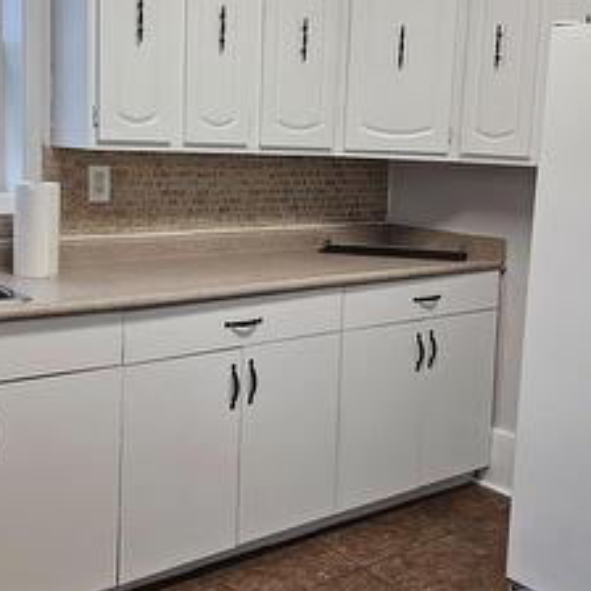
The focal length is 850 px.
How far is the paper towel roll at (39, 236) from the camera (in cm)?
253.5
